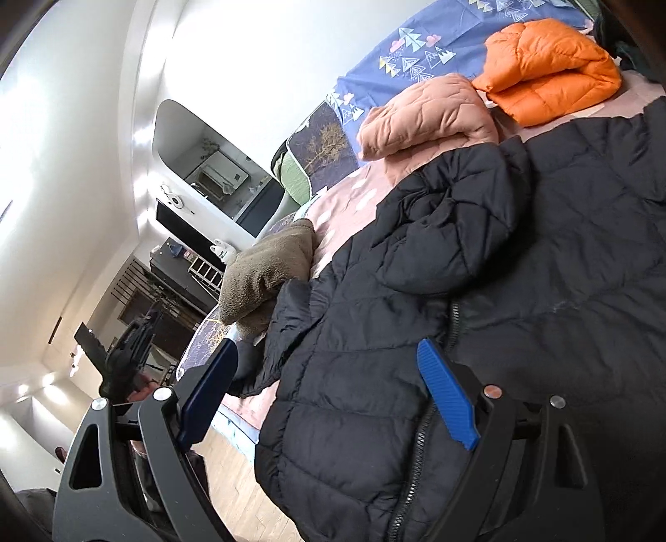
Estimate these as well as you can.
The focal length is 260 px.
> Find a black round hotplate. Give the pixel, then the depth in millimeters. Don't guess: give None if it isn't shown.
None
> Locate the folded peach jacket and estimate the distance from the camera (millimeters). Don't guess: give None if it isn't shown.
(x=429, y=115), 293 millimeters
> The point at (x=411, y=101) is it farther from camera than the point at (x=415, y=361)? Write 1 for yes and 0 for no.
1
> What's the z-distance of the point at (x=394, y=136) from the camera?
335 millimeters.
